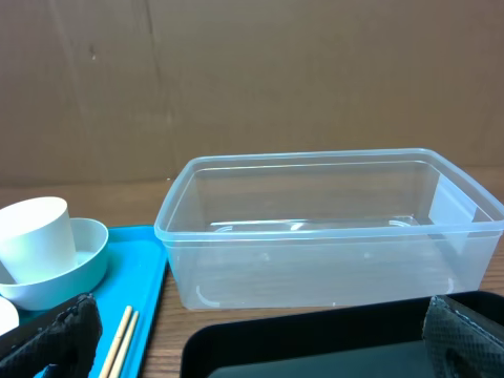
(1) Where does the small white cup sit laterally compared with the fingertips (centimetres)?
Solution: Left by 24.1 centimeters.
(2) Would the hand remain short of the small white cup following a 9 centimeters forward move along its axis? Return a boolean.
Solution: True
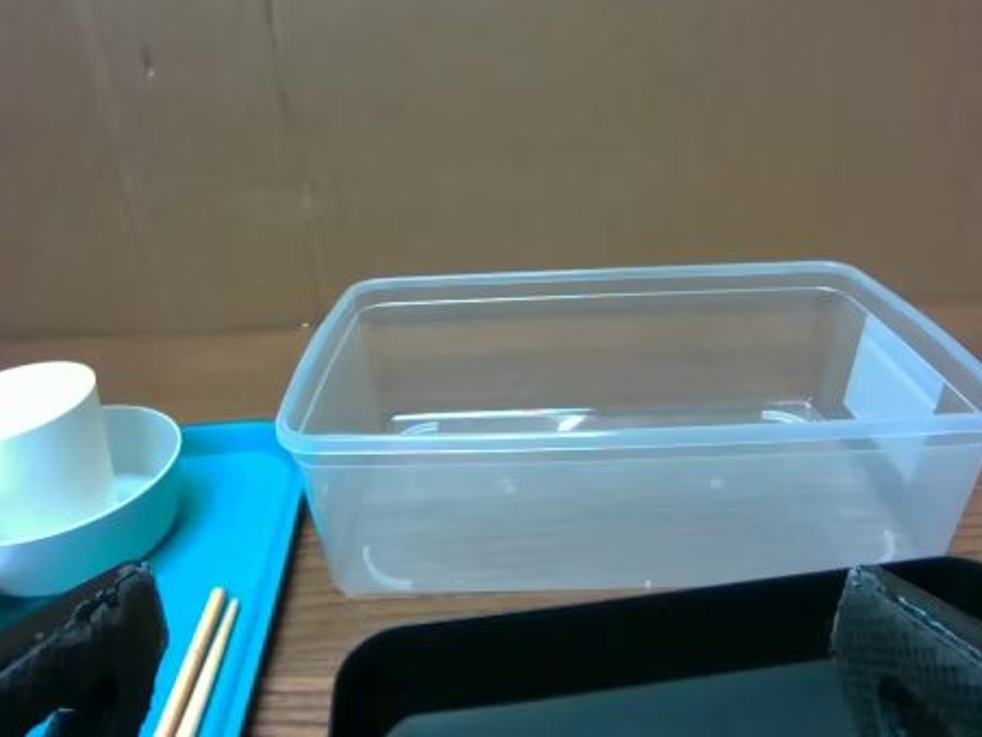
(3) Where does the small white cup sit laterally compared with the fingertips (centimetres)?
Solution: Left by 24.2 centimeters.
